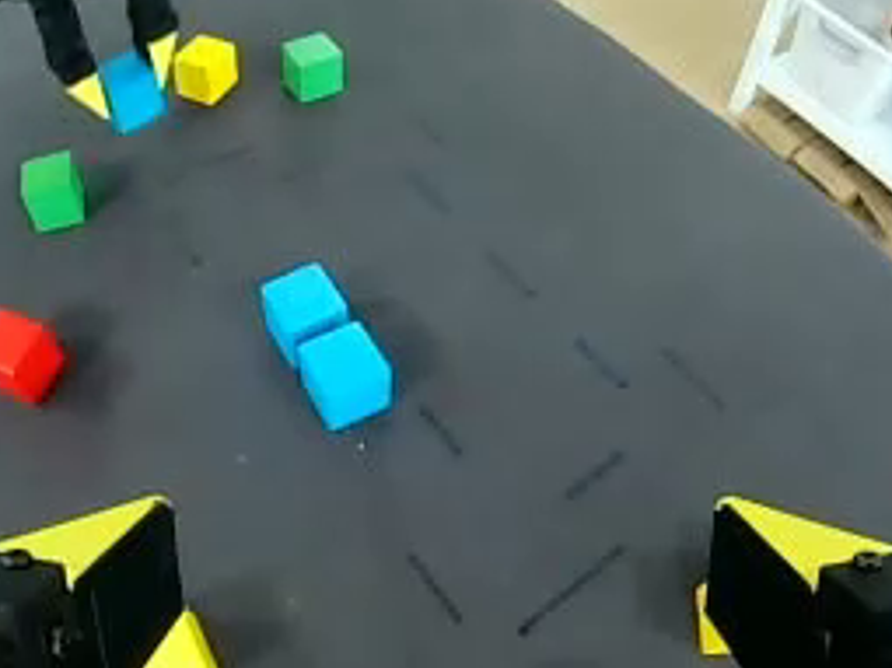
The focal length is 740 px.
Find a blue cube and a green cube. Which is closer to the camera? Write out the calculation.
Blue cube: pixel (344, 365), depth ≈ 30.2 cm
Green cube: pixel (313, 57), depth ≈ 44.4 cm
Compare the depths: 30.2 < 44.4
Closer to the camera: blue cube
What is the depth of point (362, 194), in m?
0.409
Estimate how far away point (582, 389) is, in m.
0.339
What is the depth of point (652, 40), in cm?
190.0
